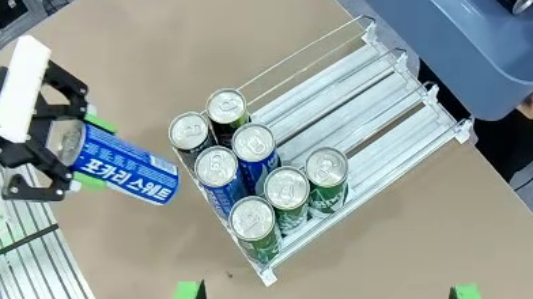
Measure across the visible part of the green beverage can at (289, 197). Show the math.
Real span: about 4.5 cm
Endpoints: (272, 205), (309, 190)
Span in pixels = sqrt((309 - 272)^2 + (205 - 190)^2) = 40 px
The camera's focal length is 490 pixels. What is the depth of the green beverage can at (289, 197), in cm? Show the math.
Depth = focal length * real span / span in pixels = 490 * 4.5 / 40 = 55.1 cm
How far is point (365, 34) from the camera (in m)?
0.80
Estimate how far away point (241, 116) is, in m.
0.61
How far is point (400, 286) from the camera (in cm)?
65.0
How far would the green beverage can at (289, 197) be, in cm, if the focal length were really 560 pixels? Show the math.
Depth = focal length * real span / span in pixels = 560 * 4.5 / 40 = 63.0 cm
